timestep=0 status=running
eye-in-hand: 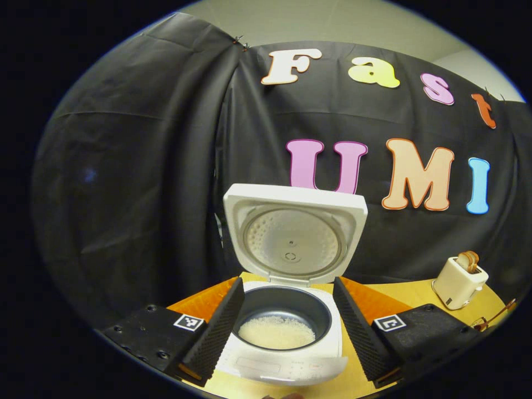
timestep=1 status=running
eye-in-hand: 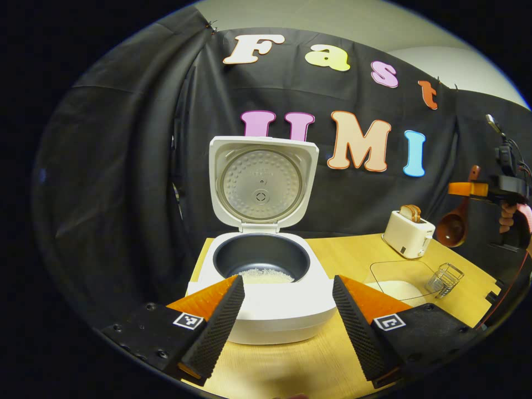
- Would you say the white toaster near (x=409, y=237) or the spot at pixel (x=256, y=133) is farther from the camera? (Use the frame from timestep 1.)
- The spot at pixel (x=256, y=133)
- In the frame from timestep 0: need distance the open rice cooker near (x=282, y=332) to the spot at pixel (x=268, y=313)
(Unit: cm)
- 6.3 centimeters
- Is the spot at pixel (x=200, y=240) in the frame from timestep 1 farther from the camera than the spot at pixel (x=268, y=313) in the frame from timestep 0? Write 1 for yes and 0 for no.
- 1
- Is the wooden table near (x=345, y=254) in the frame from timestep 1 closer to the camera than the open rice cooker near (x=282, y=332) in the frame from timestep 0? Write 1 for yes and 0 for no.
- 0
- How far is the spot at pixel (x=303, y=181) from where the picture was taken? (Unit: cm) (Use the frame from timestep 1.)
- 36.8 centimeters
